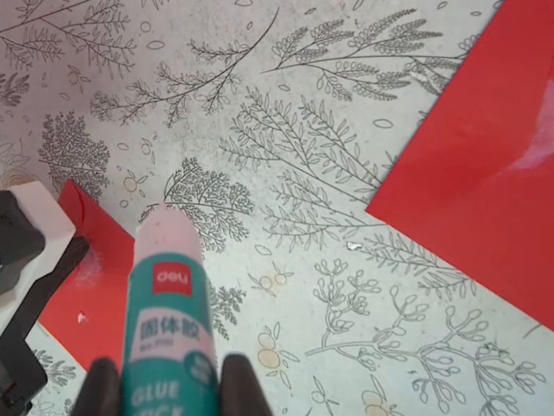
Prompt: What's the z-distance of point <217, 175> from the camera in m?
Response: 0.268

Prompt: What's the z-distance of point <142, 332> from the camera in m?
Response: 0.092

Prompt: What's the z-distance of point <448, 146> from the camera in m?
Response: 0.229

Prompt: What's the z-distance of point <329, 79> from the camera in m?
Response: 0.233

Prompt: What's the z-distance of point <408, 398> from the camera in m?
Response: 0.278

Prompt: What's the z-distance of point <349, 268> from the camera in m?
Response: 0.264

